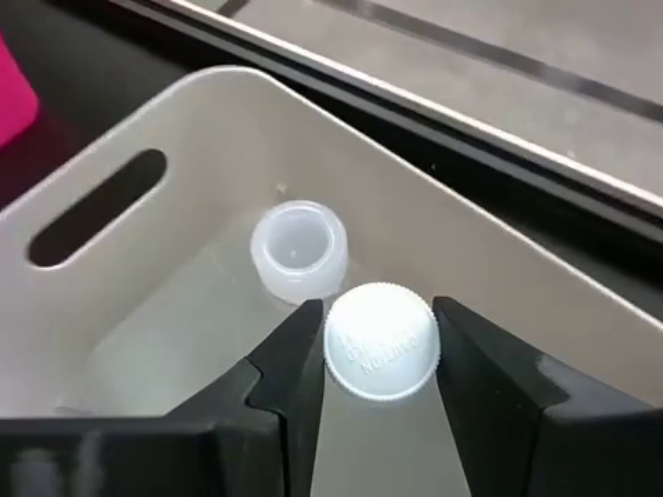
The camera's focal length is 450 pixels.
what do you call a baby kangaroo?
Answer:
a joey
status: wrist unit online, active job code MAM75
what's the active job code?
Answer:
the active job code is MAM75.
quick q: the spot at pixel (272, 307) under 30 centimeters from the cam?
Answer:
Yes
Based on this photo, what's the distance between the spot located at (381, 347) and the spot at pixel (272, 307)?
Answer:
11.7 centimeters
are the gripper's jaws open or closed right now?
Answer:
partly open, around something
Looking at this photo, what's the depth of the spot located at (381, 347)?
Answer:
9.4 centimeters
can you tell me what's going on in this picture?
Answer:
a black gripper has its jaws around a round white cap above a light grey bin, with a translucent round piece sitting in the bin and something pink at the left edge.
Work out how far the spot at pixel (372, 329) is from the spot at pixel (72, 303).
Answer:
13.3 centimeters
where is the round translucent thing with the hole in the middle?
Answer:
it's inside the light grey bin, near the corner.
